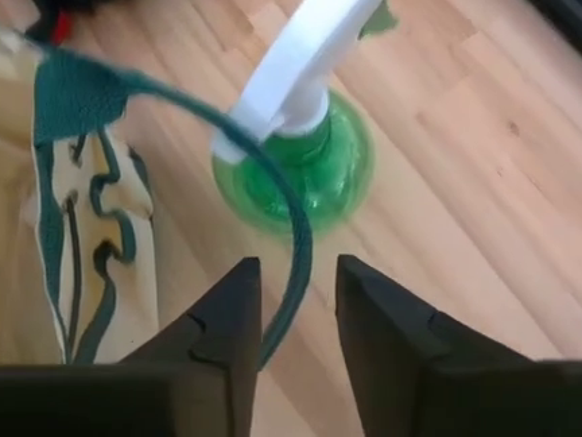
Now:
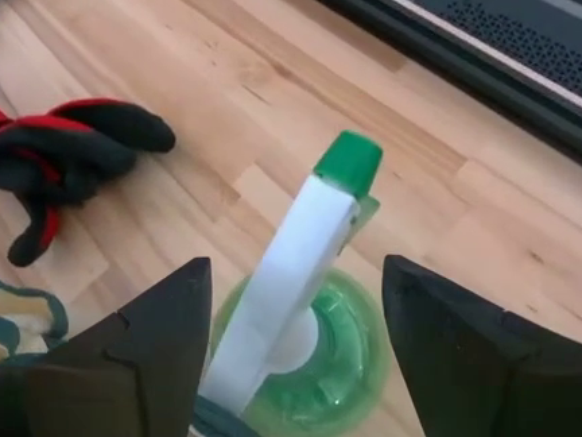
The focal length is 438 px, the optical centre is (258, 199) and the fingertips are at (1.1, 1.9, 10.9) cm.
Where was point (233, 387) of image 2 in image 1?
[255, 115]
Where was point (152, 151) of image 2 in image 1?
out of view
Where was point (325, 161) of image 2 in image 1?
out of view
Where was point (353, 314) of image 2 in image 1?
[350, 139]
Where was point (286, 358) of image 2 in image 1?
[296, 119]
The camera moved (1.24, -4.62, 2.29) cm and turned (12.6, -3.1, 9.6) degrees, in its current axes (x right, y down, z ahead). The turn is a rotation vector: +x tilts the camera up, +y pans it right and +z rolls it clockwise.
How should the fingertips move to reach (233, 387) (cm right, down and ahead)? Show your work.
Match in image 1: (255, 115)
Lens distortion: small
Corrected for the turn = (255, 115) rotated by (-12.6, 3.1, -9.6) degrees = (273, 212)
Disparity in y = 212 − 387 = -175 px
Pixels from centre = 212 − 199 = 13 px
Depth = (focal length × move down − pixels from centre × move ahead) / disparity = (438 × (-4.62) − 13 × 2.29) / (-175) = (-2023.56 − 29.77) / (-175) = -2053.33 / (-175) = 11.7 cm
Right of the camera = (x − centre x) × depth / focal length = (233 − 258) × 11.7 / 438 = -0.7 cm
Down from the camera = (y − centre y) × depth / focal length = (387 − 199) × 11.7 / 438 = 5.0 cm
Offset = (right, down, depth) − fingertips = (-0.7, 5.0, 11.7) − (1.1, 1.9, 10.9) = (-1.8, 3.1, 0.8) cm
Between the fingers? no
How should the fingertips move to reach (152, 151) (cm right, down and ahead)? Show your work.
Match in image 1: out of view, so can't triangulate
Depth by eye ≈ 29.9 cm
Right of the camera = (x − centre x) × depth / focal length = (152 − 258) × 29.9 / 438 = -7.2 cm
Down from the camera = (y − centre y) × depth / focal length = (151 − 199) × 29.9 / 438 = -3.3 cm
Offset = (right, down, depth) − fingertips = (-7.2, -3.3, 29.9) − (1.1, 1.9, 10.9) = (-8.3, -5.2, 19.0) cm
Between the fingers? no
